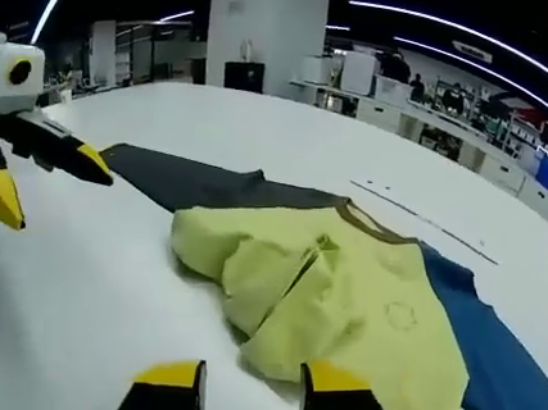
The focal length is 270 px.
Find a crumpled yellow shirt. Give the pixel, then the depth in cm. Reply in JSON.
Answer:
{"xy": [336, 292], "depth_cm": 19.0}

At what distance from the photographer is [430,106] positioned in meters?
4.38

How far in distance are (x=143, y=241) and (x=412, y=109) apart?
2634 millimetres

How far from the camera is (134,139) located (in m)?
0.53

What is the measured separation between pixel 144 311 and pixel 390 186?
0.45m

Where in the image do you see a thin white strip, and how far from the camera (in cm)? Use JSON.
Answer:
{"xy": [428, 221], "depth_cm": 38.6}

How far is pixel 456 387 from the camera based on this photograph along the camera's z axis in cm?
13.9

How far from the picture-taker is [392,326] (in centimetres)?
20.2

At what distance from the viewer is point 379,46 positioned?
197.70 inches

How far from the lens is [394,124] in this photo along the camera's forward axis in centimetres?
203.2

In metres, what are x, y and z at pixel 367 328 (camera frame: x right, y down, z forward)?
(0.079, 0.099, 0.197)

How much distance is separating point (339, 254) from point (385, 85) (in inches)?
89.01

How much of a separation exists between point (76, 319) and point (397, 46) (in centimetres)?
667.3

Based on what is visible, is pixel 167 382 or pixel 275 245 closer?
pixel 167 382

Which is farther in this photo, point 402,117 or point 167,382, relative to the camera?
point 402,117

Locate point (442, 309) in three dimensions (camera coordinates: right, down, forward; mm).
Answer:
(175, 99, 223)

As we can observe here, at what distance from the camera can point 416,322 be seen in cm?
20.8

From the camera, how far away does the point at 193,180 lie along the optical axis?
0.38m

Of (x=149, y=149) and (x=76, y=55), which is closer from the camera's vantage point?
(x=149, y=149)
